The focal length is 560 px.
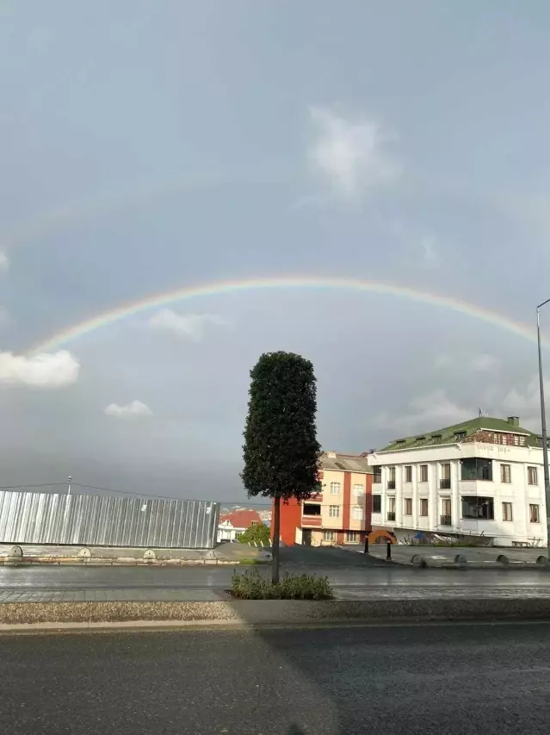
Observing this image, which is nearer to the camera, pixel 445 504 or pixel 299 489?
pixel 299 489

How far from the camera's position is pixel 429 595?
45.5 feet

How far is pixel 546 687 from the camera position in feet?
21.5

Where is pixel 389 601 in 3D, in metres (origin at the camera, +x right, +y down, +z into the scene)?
(2.17, 4.43, 10.67)

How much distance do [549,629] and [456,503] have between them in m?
56.1

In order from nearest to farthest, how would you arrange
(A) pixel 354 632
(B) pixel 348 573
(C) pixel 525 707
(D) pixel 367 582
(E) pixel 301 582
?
(C) pixel 525 707, (A) pixel 354 632, (E) pixel 301 582, (D) pixel 367 582, (B) pixel 348 573

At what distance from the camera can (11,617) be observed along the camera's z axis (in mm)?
8344

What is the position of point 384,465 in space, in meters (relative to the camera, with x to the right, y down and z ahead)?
(15.23, 13.67, 78.31)

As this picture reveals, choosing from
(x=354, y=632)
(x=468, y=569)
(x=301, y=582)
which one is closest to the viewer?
(x=354, y=632)

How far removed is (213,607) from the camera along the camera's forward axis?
937 centimetres

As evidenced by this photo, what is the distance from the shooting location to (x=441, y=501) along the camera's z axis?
216ft

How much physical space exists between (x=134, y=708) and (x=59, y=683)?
1180mm

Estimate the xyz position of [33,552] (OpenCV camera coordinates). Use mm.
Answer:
(-11138, 8522, 25891)

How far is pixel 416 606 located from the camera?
421 inches

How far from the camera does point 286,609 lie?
987 centimetres

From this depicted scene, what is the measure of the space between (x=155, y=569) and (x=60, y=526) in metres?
9.20

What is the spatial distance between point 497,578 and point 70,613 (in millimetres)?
19381

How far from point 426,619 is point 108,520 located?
76.2 feet

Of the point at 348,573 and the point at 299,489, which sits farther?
the point at 348,573

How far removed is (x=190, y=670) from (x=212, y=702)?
3.90 ft

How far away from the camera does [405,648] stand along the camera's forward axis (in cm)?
829

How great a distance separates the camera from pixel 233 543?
3192cm

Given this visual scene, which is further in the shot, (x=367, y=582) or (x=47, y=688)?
(x=367, y=582)
